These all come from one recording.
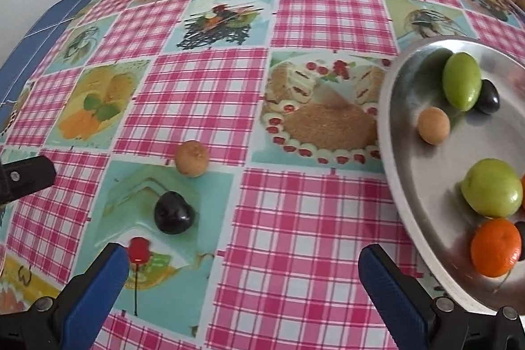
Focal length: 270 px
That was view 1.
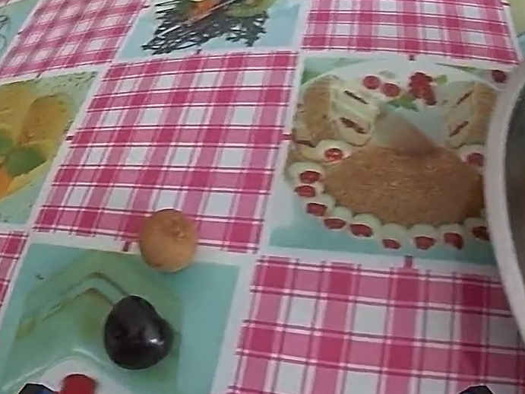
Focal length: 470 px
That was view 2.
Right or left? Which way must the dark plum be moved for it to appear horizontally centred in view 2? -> right
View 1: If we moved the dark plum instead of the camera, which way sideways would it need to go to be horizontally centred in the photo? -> right
